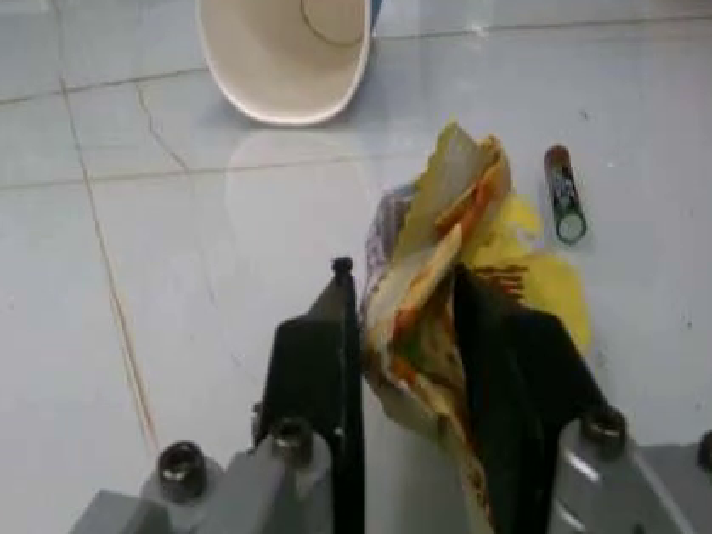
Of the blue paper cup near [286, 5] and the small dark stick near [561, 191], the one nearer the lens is the small dark stick.
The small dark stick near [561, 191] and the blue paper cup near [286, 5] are 20.9 cm apart.
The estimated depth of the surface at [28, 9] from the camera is 56.5 cm.
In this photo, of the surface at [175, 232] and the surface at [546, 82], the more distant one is the surface at [546, 82].
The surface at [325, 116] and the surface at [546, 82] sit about 12.7 cm from each other.
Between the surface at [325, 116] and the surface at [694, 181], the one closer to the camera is the surface at [694, 181].
